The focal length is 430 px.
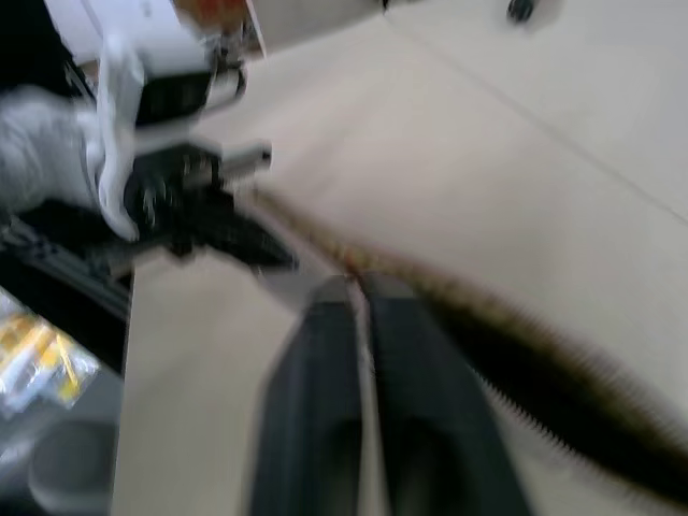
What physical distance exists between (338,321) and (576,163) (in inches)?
13.90

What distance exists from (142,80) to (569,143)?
342 mm

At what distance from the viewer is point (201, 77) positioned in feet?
0.671

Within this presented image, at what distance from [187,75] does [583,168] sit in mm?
309

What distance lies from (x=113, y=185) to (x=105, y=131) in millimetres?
27

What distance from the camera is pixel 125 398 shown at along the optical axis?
0.273 metres

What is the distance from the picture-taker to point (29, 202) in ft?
0.922

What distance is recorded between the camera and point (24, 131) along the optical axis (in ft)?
0.829

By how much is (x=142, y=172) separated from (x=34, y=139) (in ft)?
0.302

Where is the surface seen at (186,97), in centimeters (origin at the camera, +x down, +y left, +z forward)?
(-7.9, 7.5, 20.8)

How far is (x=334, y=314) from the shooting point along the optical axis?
0.073 m

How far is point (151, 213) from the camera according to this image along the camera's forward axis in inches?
8.68

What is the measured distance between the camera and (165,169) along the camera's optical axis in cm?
22.2

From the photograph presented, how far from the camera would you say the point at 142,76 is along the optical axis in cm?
18.7

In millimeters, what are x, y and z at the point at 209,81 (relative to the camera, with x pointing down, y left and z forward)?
(-87, 64, 209)

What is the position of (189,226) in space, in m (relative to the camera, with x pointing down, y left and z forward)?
(-0.016, 0.077, 0.219)

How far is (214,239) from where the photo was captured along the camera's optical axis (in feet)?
0.699

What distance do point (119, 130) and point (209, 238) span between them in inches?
2.63
